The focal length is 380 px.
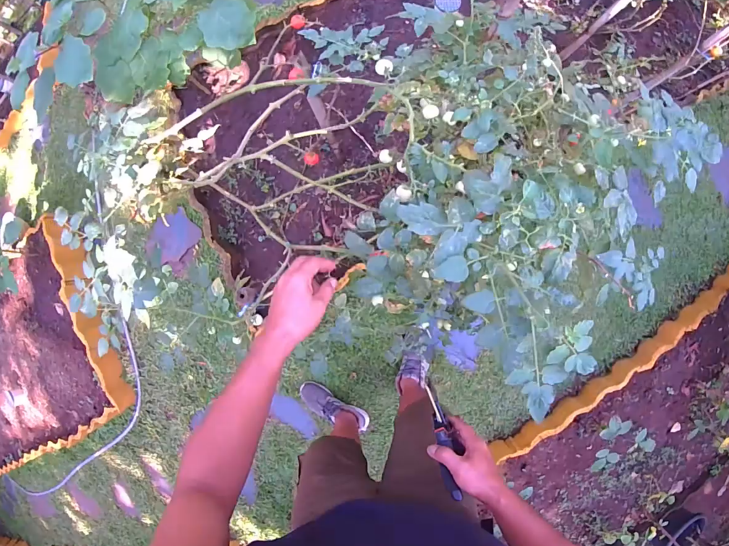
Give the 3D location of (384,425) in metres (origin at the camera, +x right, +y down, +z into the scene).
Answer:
(0.062, 0.580, 1.368)

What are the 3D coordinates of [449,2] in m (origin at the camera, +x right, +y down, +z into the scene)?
(0.266, -0.956, 1.065)

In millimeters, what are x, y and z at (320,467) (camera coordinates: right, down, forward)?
(-111, 432, 766)

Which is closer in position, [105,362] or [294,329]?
[294,329]

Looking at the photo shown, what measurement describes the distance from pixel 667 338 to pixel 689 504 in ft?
4.58

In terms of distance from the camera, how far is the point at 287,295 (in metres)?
0.50

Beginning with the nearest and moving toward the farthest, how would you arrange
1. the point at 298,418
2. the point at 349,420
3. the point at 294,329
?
the point at 294,329
the point at 349,420
the point at 298,418

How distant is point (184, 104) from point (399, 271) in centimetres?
112.5

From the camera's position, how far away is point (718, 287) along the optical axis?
1.19 metres

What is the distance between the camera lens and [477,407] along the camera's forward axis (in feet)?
4.33

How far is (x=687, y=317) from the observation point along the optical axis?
47.84 inches

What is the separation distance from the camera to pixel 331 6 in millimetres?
1194

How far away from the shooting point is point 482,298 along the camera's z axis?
0.45 m

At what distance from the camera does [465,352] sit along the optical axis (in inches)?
51.98

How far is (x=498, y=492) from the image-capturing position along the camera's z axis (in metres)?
0.43

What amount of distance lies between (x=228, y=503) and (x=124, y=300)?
294mm

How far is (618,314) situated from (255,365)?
145.2 centimetres

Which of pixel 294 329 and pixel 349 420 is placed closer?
pixel 294 329

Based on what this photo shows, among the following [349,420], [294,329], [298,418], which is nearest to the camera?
[294,329]

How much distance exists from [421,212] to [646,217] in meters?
1.40

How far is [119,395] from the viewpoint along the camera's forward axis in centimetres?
141.4

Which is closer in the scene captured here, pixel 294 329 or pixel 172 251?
pixel 294 329

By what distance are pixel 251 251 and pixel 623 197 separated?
114.6cm
